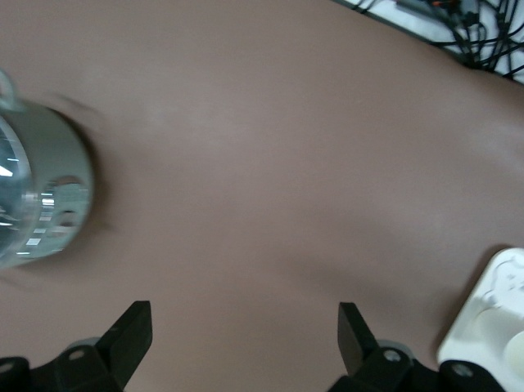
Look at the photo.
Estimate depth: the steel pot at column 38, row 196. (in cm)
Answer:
It's roughly 38 cm from the lens.
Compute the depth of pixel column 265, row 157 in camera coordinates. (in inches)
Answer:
About 19 in.
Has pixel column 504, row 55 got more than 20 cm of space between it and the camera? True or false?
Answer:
True.
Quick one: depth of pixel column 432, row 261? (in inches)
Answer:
I'd estimate 19 in.
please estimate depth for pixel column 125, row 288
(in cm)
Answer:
Depth: 52 cm.
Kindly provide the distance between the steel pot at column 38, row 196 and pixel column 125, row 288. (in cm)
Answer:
Straight line: 21 cm.
